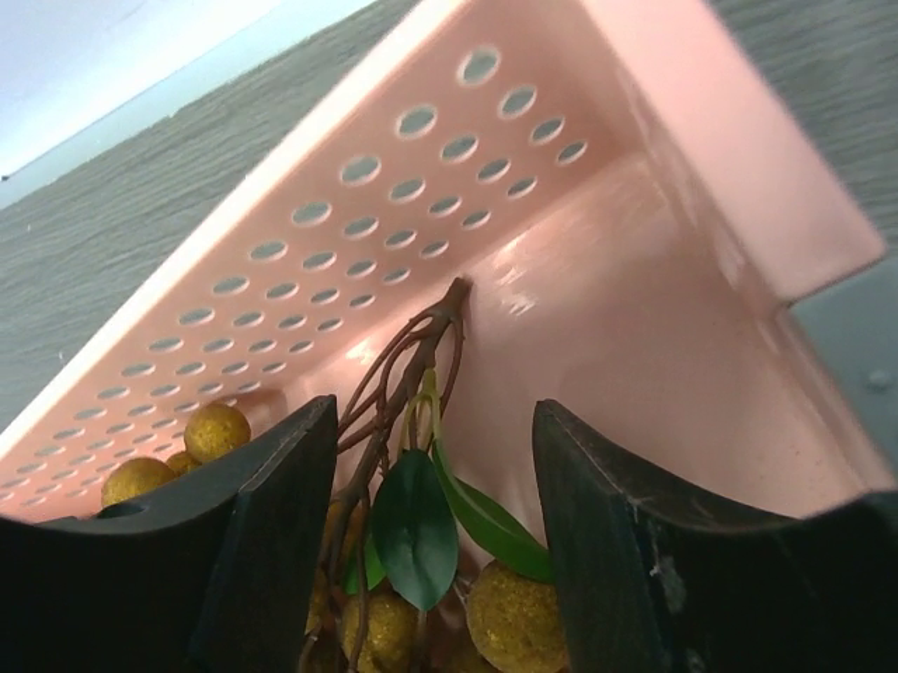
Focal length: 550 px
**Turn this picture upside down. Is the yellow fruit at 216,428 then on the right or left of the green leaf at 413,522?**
Right

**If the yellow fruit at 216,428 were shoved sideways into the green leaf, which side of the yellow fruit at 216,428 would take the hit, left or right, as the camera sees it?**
Right

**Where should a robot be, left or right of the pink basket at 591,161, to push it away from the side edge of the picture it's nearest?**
Right

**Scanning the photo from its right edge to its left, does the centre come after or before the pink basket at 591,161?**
After

